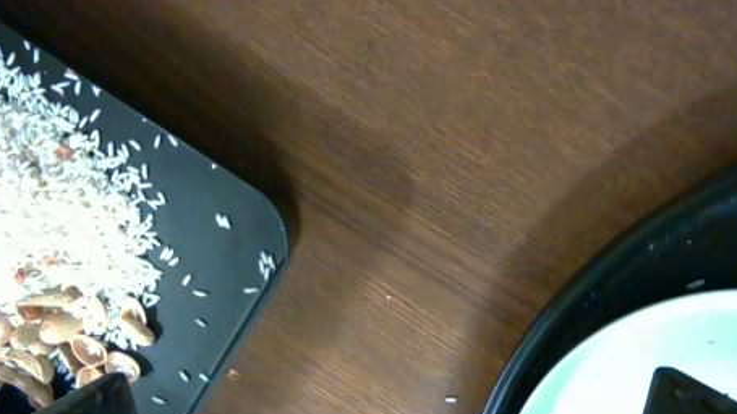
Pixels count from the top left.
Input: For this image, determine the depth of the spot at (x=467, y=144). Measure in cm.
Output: 22.6 cm
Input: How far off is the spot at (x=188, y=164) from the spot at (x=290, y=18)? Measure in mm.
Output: 80 mm
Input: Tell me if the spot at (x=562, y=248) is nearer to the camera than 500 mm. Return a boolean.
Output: true
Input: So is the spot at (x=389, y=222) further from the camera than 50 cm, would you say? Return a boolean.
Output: false
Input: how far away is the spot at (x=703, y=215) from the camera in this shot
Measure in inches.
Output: 8.0 in
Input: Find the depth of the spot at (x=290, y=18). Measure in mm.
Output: 232 mm
